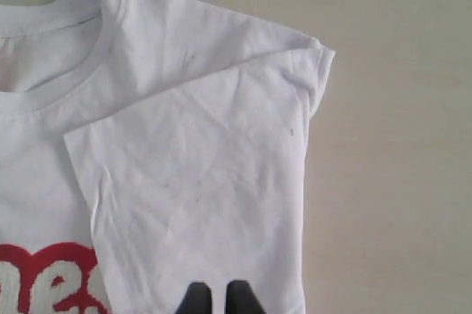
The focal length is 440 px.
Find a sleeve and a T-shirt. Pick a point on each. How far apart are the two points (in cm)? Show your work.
Sleeve: at (191, 174), depth ≈ 28.9 cm
T-shirt: at (123, 137), depth ≈ 29.9 cm
Difference in the image plane ≈ 5.3 cm
Depth difference = 29.9 − 28.9 = 1.0 cm
Straight-line distance = √(difference in the image plane² + depth difference²) = √(5.3² + 1.0²) = 5.4 cm
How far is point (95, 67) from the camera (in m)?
0.314
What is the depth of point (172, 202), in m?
0.286
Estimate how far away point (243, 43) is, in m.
0.310
